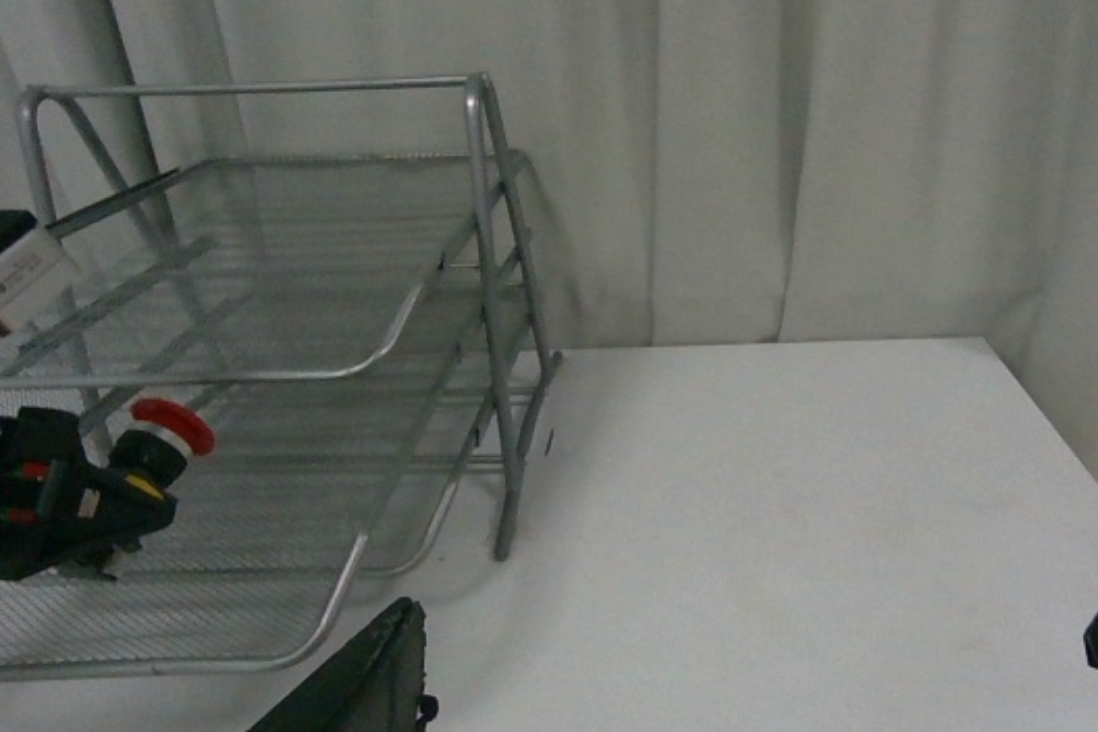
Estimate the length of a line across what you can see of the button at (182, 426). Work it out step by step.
True size ≈ 4.3 cm
Edges: (138, 400), (213, 444)
Size in pixels = √((213 − 138)² + (444 − 400)²) = 87 px
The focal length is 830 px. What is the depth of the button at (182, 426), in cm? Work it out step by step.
Distance from the camera = focal length × true size ÷ size in pixels = 830 × 4.3 ÷ 87 = 41.0 cm
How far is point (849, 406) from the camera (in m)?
0.658
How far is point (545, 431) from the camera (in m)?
0.640
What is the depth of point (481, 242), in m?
0.495
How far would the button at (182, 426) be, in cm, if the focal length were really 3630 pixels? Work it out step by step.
Distance from the camera = focal length × true size ÷ size in pixels = 3630 × 4.3 ÷ 87 = 179.4 cm
